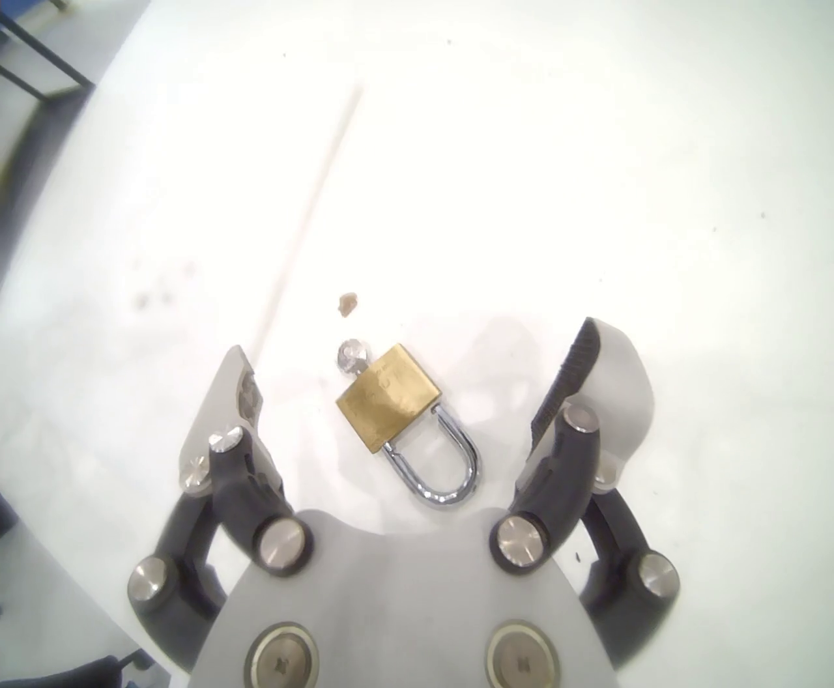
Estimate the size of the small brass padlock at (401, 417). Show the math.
Real span ≈ 9.9 cm
Opposite edges: (344, 342), (464, 498)
Apparent span = √((464 − 344)² + (498 − 342)²) = 197 px
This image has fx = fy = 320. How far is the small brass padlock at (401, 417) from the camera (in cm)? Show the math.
Depth = focal length × real span ÷ apparent span = 320 × 9.9 ÷ 197 = 16.1 cm
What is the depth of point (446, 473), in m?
0.148
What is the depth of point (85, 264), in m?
0.256
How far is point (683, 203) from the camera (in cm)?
14.4
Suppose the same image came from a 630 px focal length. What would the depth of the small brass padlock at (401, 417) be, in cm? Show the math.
Depth = focal length × real span ÷ apparent span = 630 × 9.9 ÷ 197 = 31.7 cm
